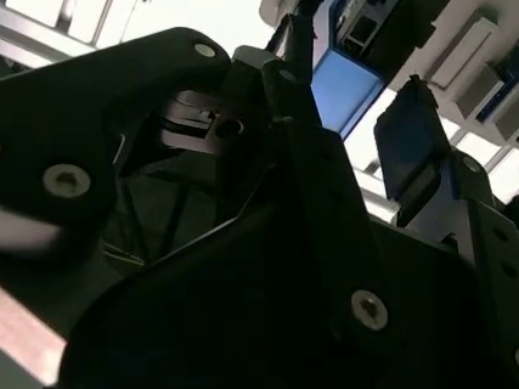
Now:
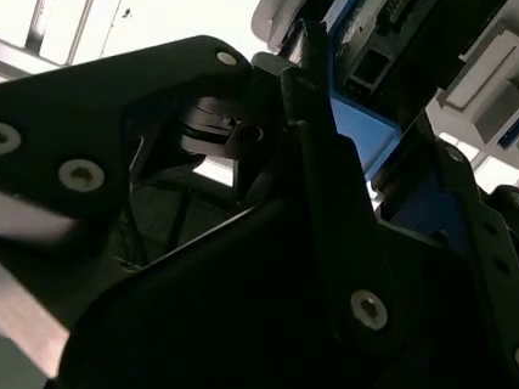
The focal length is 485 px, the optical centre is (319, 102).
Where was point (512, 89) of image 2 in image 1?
[488, 70]
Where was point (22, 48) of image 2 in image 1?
[53, 27]
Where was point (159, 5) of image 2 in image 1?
out of view
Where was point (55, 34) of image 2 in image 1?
[82, 16]
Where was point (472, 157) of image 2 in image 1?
[453, 133]
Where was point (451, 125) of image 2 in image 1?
hidden
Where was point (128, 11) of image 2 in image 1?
out of view
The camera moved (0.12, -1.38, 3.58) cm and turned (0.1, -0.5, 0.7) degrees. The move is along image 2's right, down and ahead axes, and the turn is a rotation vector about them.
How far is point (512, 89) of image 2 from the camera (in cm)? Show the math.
Match in image 1: (488, 70)
Lens distortion: small
With the camera's turn undone = (488, 70) rotated by (-0.1, 0.5, -0.7) degrees = (492, 69)
Parallax in x = 492 − 512 = -20 px
Pixels from centre = 492 − 319 = 173 px
Depth = (focal length × move right − pixels from centre × move ahead) / parallax = (485 × 0.12 − 173 × 3.58) / (-20) = (58.2 − 619.34) / (-20) = -561.14 / (-20) = 28.1 cm
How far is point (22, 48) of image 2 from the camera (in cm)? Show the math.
Match in image 1: (53, 27)
Lens distortion: small
With the camera's turn undone = (53, 27) rotated by (-0.1, 0.5, -0.7) degrees = (58, 31)
Parallax in x = 58 − 22 = 36 px
Pixels from centre = 58 − 319 = -261 px
Depth = (focal length × move right − pixels from centre × move ahead) / parallax = (485 × 0.12 − (-261) × 3.58) / 36 = (58.2 − (-934.38)) / 36 = 992.58 / 36 = 27.6 cm
